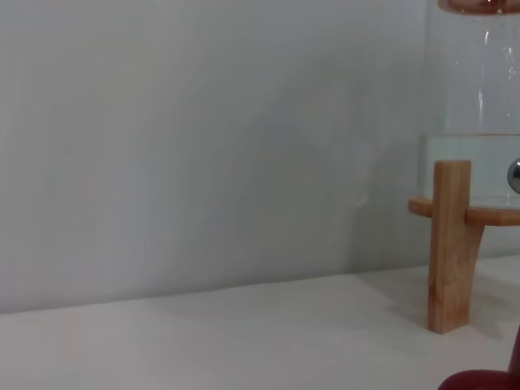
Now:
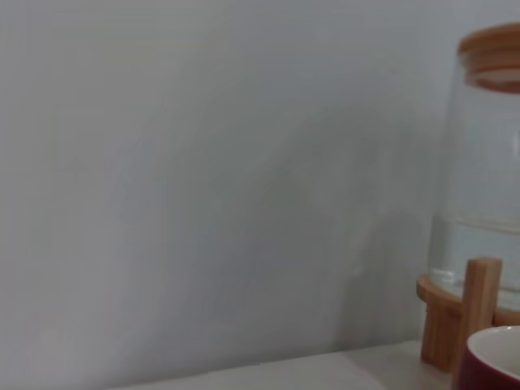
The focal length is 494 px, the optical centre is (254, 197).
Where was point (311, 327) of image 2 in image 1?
[322, 252]
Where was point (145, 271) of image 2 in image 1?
[165, 203]
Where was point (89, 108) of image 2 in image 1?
[104, 64]
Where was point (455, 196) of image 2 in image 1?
[436, 114]
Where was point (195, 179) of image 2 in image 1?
[202, 121]
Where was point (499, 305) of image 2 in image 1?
[474, 204]
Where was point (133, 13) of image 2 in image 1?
out of view
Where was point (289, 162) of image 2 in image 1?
[288, 102]
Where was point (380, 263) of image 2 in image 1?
[387, 193]
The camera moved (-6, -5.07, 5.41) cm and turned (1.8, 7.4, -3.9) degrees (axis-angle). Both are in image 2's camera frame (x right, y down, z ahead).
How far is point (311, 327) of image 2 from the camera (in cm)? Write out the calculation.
In image 1: (322, 252)
Lens distortion: small
Without the rotation = (322, 252) rotated by (-1.8, -7.4, 3.9) degrees = (254, 270)
Disparity in x = 254 − 311 = -57 px
Pixels from centre = 254 − 254 = 0 px
Depth = (focal length × move right − pixels from centre × move ahead) ÷ disparity = (494 × (-6) − 0 × 5.41) ÷ (-57) = (-2964 − 0) ÷ (-57) = -2964 ÷ (-57) = 52.0 cm
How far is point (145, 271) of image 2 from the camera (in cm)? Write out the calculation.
In image 1: (165, 203)
Lens distortion: small
Without the rotation = (165, 203) rotated by (-1.8, -7.4, 3.9) degrees = (96, 210)
Disparity in y = 210 − 271 = -61 px
Pixels from centre = 210 − 197 = 13 px
Depth = (focal length × move down − pixels from centre × move ahead) ÷ disparity = (494 × (-5.07) − 13 × 5.41) ÷ (-61) = (-2504.58 − 70.33) ÷ (-61) = -2574.91 ÷ (-61) = 42.2 cm
